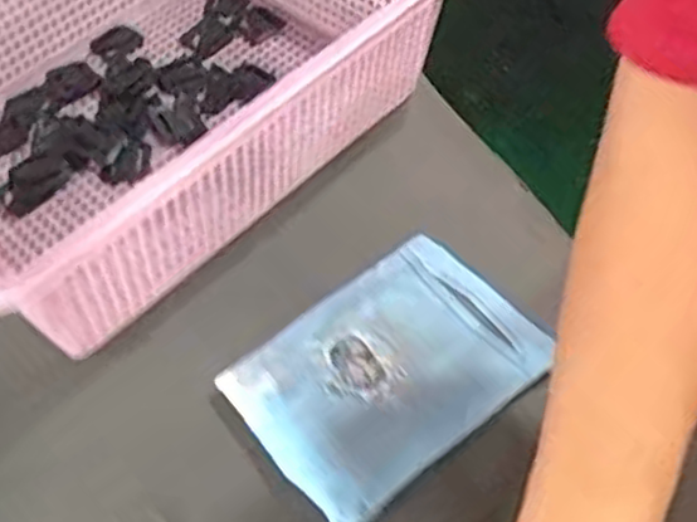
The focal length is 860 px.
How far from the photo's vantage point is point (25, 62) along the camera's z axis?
2.188 feet

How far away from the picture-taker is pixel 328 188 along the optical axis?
601mm

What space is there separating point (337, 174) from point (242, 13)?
0.20m

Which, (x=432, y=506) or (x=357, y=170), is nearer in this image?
(x=432, y=506)

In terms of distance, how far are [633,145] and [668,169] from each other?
1.5 centimetres

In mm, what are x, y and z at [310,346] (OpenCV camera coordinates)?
(-22, 48, 495)

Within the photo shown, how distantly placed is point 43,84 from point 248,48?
0.17 m

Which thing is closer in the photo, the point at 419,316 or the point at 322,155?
the point at 419,316

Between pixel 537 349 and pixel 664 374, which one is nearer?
pixel 664 374

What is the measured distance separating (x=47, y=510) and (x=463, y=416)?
0.774ft

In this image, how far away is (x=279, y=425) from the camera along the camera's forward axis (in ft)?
1.53

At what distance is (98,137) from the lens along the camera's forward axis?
0.63 metres

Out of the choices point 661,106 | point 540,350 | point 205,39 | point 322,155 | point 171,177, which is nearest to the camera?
point 661,106

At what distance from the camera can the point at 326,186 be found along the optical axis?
0.60 meters

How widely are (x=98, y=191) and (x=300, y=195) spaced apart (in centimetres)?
14.6

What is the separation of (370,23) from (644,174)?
0.805 feet

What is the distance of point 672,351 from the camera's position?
0.32 metres

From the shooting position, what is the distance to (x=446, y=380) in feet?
1.56

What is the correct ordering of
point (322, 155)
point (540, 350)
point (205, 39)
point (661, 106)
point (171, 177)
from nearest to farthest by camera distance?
point (661, 106) → point (171, 177) → point (540, 350) → point (322, 155) → point (205, 39)

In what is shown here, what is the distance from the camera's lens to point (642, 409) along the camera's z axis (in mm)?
318

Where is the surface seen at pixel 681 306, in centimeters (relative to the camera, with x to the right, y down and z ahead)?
(11.8, 1.6, 31.4)

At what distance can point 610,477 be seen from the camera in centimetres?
32.3

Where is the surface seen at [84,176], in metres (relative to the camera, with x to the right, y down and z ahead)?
(-0.190, -0.061, 0.612)
